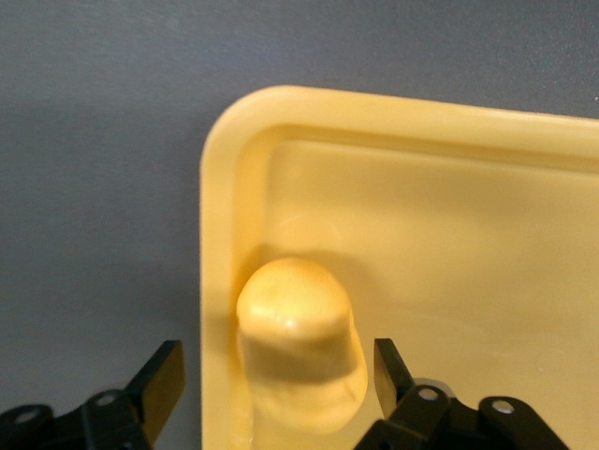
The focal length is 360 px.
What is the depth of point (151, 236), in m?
0.194
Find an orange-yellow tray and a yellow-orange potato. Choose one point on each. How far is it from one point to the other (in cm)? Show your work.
Orange-yellow tray: pixel (449, 127), depth: about 14.1 cm
Yellow-orange potato: pixel (299, 345), depth: about 15.4 cm
Gap across the image: about 10.6 cm
Depth gap = 15.4 - 14.1 = 1.3 cm
Straight-line distance = sqrt(gap across the image^2 + depth gap^2) = sqrt(10.6^2 + 1.3^2) = 10.7 cm
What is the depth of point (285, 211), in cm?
17.5
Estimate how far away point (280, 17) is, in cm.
15.4
